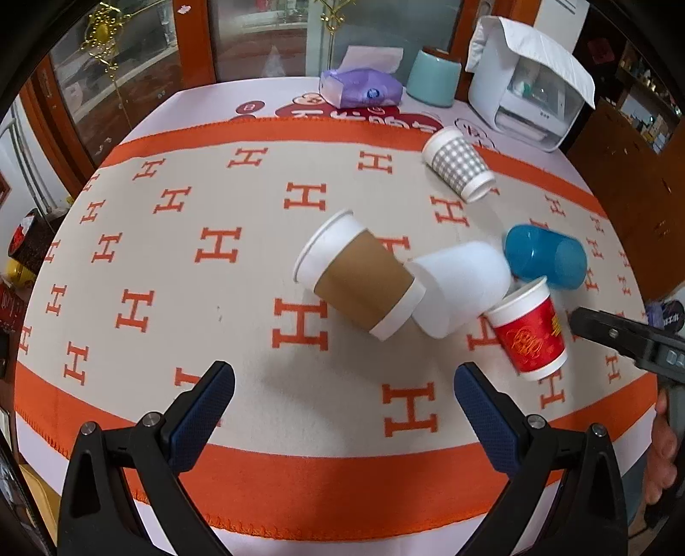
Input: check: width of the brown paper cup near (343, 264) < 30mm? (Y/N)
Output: N
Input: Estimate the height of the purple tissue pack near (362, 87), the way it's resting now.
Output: It stands 62mm high.
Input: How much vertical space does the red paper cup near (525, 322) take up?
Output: I'd say 67mm.
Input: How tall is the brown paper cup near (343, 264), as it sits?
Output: Its top is 70mm up.
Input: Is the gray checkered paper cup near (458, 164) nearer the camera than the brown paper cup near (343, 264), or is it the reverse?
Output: The brown paper cup is closer.
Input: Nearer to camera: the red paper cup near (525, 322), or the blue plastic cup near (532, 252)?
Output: The red paper cup, by the look of it.
